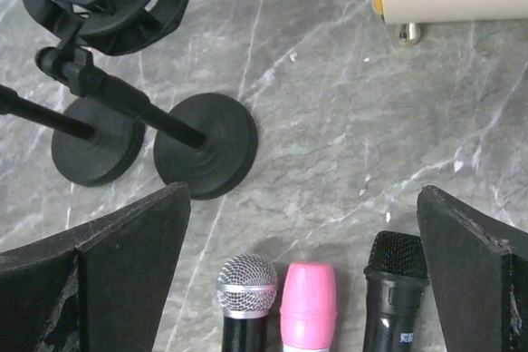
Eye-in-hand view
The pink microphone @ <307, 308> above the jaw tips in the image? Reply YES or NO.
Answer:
NO
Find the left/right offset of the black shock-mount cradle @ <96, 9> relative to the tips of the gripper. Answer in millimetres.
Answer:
Left 121mm
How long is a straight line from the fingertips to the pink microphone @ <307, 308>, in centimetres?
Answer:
18.0cm
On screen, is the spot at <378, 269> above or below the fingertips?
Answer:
Below
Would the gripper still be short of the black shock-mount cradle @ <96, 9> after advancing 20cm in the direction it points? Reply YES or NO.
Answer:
NO
